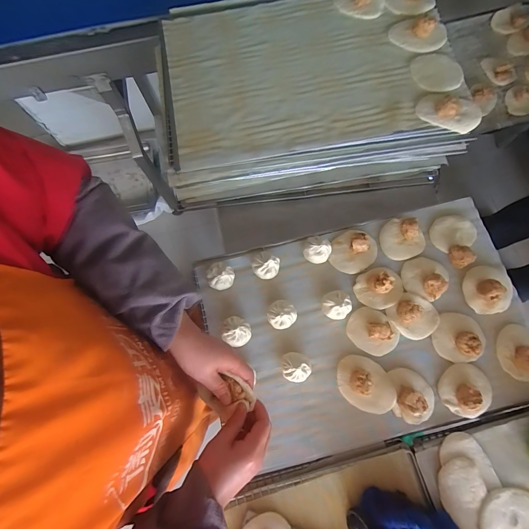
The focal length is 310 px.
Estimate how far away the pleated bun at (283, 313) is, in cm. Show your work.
Opposite edges: (266, 315), (297, 315)
True span: about 5.7 cm
Apparent span = 297 - 266 = 31 px
Depth = focal length * true span / apparent span = 310 * 5.7 / 31 = 57.0 cm
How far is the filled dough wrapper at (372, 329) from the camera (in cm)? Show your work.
Opposite edges: (353, 312), (391, 351)
True span: about 10.2 cm
Apparent span = sqrt((391 - 353)^2 + (351 - 312)^2) = 54 px
Depth = focal length * true span / apparent span = 310 * 10.2 / 54 = 58.6 cm
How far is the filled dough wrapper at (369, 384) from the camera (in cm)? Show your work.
Opposite edges: (337, 386), (394, 386)
True span: about 10.0 cm
Apparent span = 394 - 337 = 57 px
Depth = focal length * true span / apparent span = 310 * 10.0 / 57 = 54.4 cm
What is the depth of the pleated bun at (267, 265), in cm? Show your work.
Opposite edges: (251, 264), (280, 264)
True span: about 5.6 cm
Apparent span = 280 - 251 = 29 px
Depth = focal length * true span / apparent span = 310 * 5.6 / 29 = 59.9 cm
